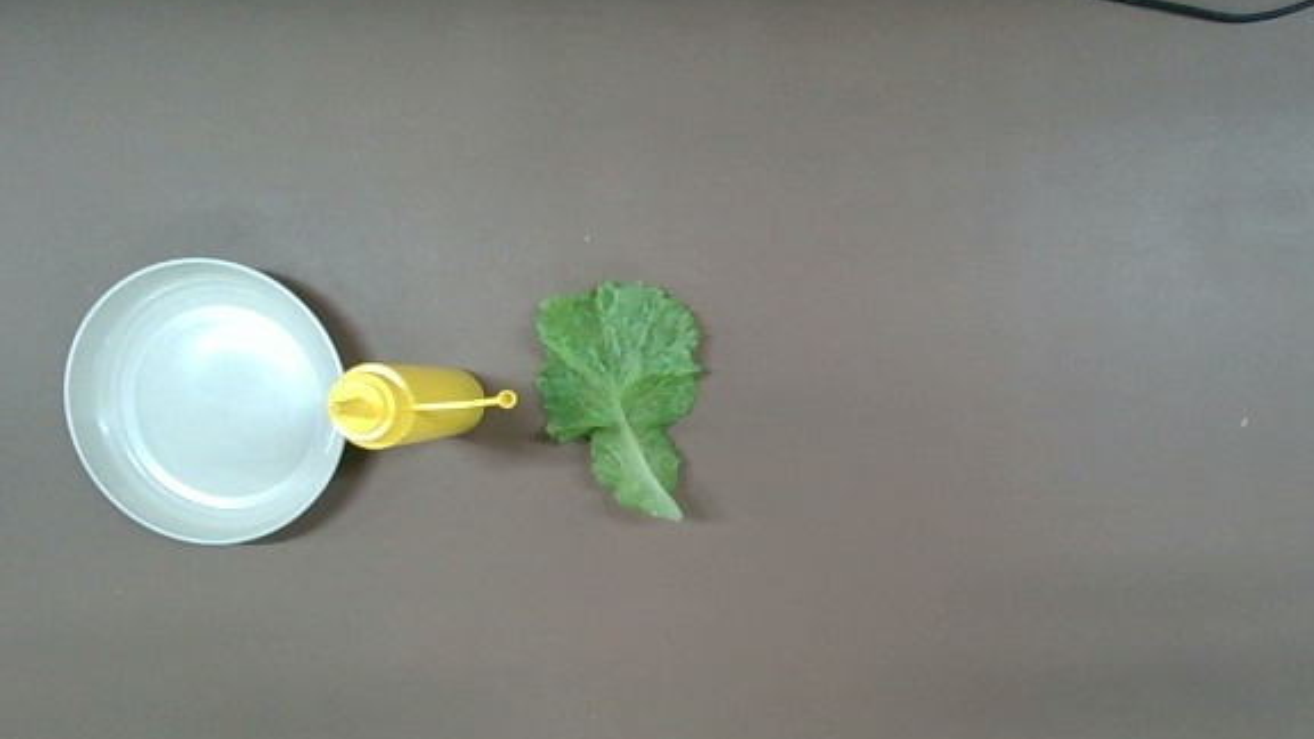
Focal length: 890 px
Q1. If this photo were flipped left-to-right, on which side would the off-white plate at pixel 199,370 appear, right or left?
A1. right

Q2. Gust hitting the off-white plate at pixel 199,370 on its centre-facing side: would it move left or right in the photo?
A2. left

